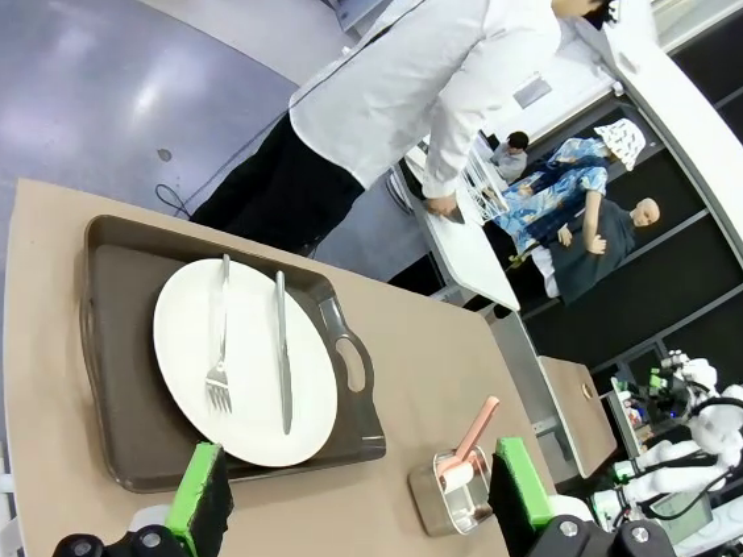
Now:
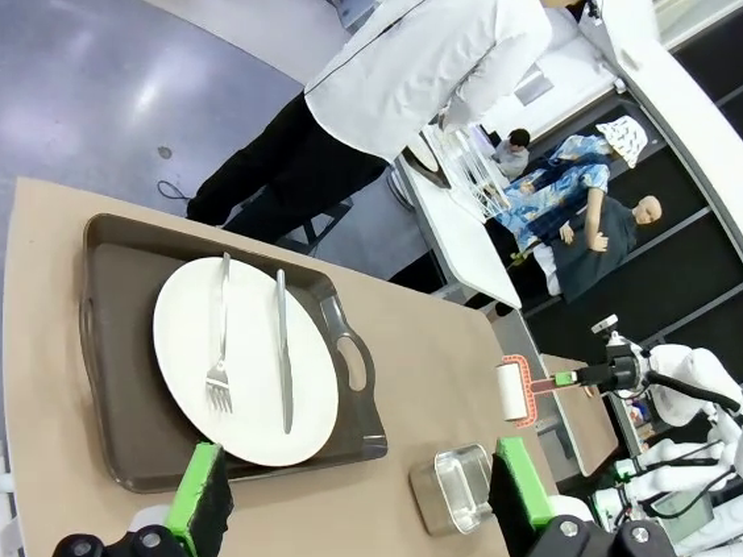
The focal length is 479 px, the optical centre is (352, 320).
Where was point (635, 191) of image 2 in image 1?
[633, 194]
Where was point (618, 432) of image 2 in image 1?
[617, 434]
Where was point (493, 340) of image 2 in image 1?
[492, 342]
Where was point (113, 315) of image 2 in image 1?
[114, 316]
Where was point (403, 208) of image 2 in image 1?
[402, 211]
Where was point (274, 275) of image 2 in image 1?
[274, 277]
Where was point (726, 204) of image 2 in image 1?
[724, 207]
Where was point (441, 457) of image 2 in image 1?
[440, 458]
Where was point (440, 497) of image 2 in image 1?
[439, 498]
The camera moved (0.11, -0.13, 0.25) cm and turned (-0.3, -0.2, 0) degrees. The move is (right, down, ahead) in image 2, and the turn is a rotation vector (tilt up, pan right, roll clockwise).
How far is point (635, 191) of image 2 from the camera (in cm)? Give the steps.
In image 1: (633, 194)
Lens distortion: too large to triangulate
Depth by eye ≈ 396.0 cm
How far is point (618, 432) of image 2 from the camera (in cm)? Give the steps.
In image 1: (617, 434)
Lens distortion: too large to triangulate
Depth by eye ≈ 370.5 cm
